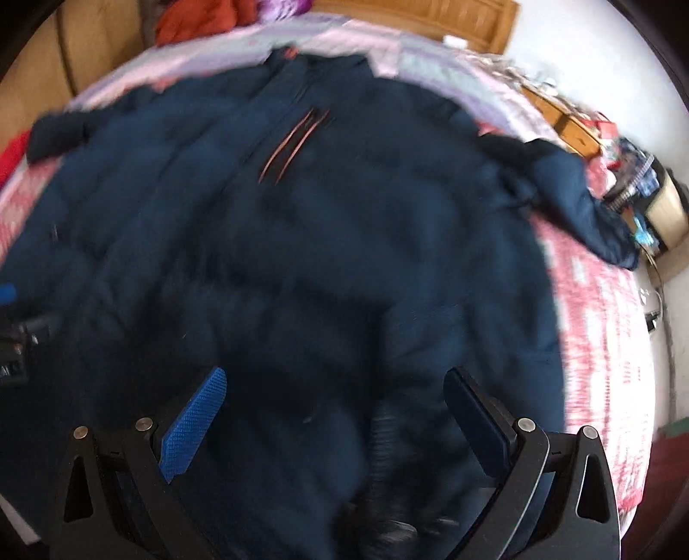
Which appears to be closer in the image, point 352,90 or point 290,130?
point 290,130

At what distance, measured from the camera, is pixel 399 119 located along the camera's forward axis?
0.827ft

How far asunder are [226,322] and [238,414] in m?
0.052

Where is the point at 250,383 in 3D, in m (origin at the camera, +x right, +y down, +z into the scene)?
(-0.045, 0.047, 0.129)

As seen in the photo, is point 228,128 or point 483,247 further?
point 228,128

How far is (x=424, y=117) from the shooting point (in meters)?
0.264

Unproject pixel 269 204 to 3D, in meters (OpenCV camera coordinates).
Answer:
(-0.047, -0.060, 0.172)

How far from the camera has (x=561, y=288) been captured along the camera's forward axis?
0.696ft

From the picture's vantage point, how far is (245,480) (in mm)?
103

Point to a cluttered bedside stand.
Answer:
(646, 194)

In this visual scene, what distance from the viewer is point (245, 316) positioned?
14.1 centimetres

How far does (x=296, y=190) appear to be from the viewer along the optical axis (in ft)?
0.591

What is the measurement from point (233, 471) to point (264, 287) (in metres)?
0.102

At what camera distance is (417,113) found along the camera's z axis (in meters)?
0.267

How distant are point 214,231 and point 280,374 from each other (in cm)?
10.3

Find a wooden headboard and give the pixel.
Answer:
[430,17]

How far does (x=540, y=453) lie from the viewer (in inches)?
1.91

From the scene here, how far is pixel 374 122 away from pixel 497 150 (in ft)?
0.497

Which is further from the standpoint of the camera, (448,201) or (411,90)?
(411,90)
